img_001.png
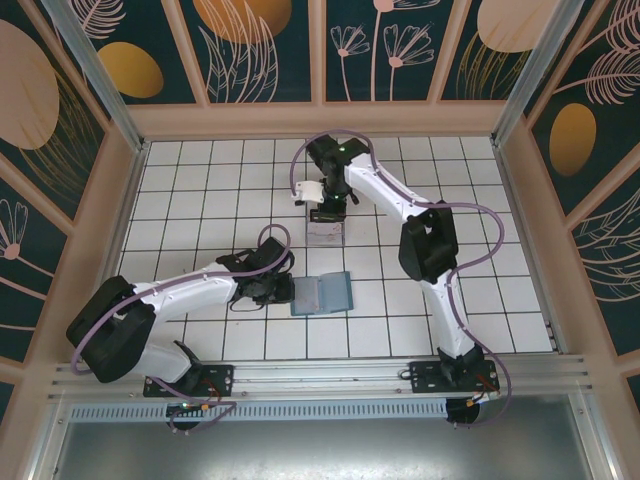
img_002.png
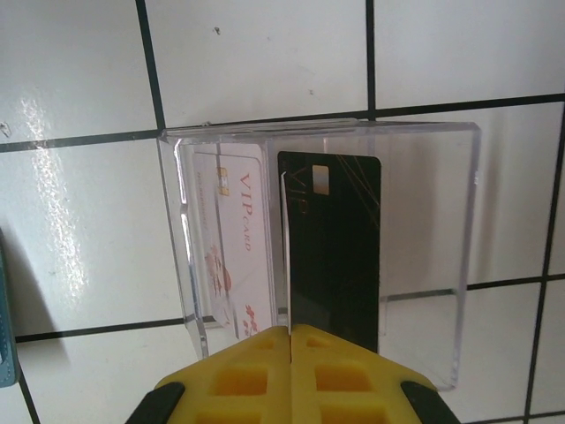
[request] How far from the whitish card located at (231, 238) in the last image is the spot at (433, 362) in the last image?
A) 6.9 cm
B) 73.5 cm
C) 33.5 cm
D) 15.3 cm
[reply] D)
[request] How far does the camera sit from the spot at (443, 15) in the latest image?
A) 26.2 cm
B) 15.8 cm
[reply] B)
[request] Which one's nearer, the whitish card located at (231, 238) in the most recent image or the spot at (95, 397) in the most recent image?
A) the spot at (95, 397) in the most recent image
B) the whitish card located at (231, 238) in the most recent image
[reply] B)
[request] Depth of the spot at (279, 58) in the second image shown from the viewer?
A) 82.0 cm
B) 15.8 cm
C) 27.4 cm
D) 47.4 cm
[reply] B)
